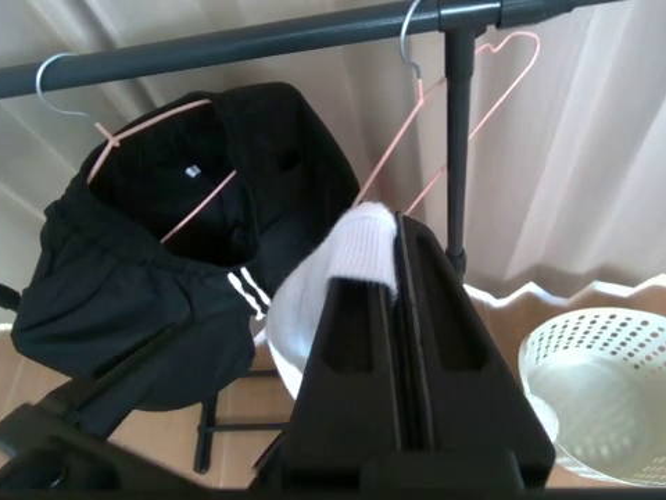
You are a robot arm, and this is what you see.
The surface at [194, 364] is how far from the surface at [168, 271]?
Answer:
approximately 22.0 centimeters
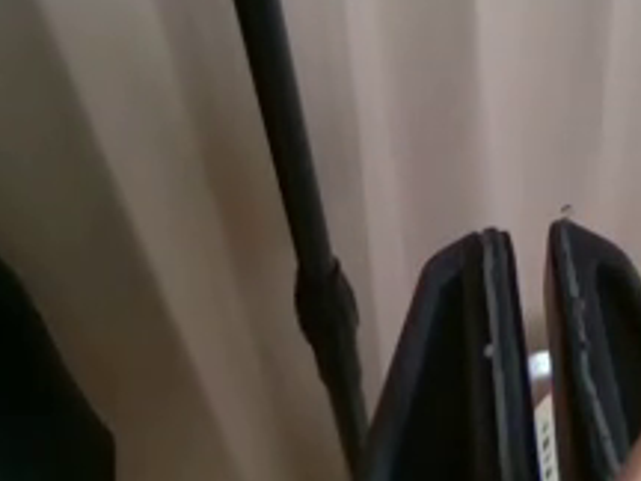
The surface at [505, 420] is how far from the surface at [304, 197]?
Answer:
approximately 38.3 centimeters
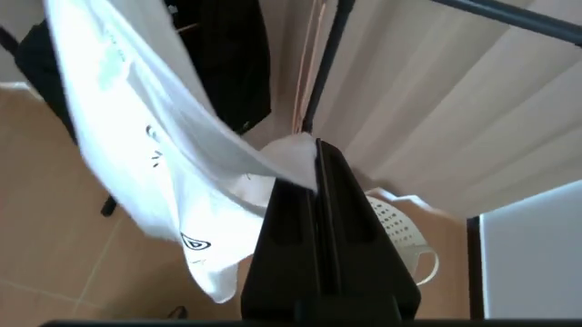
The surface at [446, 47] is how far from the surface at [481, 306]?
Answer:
approximately 112.1 centimeters
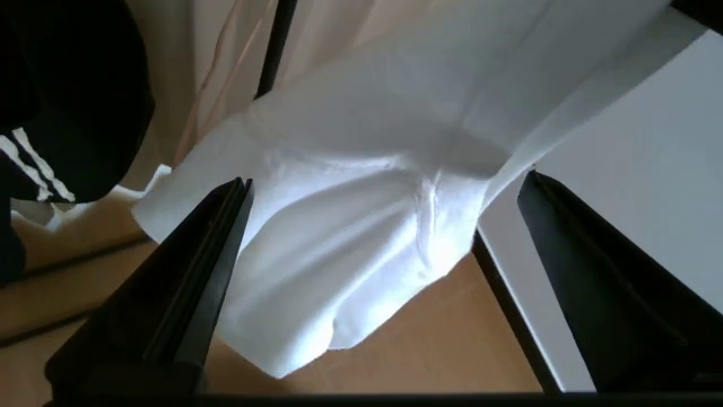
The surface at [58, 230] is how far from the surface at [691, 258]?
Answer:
approximately 170.3 centimeters
